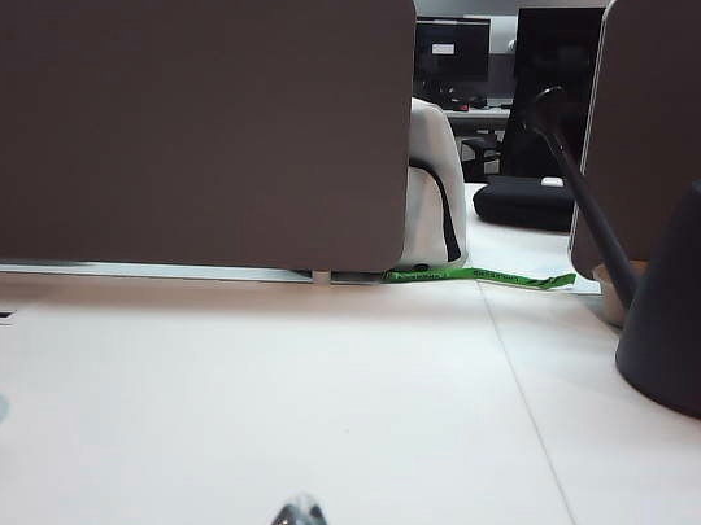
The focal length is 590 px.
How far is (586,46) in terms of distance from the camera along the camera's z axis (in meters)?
2.733

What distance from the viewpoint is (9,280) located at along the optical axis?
2.395 feet

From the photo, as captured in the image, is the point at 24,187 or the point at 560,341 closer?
the point at 560,341

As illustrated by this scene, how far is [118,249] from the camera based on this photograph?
0.727 metres

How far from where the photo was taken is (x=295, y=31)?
2.068 feet

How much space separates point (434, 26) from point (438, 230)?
352.7 cm

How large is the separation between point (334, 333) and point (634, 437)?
284mm

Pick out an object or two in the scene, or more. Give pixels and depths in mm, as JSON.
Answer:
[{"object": "dark cone-shaped stand", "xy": [700, 305], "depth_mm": 454}]

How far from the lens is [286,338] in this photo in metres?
0.585

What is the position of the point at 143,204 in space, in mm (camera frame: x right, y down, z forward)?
(-245, -69, 705)

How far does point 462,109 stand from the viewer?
3860 millimetres

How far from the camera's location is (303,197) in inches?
27.17

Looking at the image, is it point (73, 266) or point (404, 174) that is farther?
point (73, 266)

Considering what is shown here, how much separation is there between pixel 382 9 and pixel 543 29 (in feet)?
8.288

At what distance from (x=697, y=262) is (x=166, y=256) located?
562mm

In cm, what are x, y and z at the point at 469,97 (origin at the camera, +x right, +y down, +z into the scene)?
(78.7, -109.2, 394.0)

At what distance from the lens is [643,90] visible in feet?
2.101

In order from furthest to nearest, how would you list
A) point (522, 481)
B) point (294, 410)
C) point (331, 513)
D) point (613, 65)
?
point (613, 65)
point (294, 410)
point (522, 481)
point (331, 513)
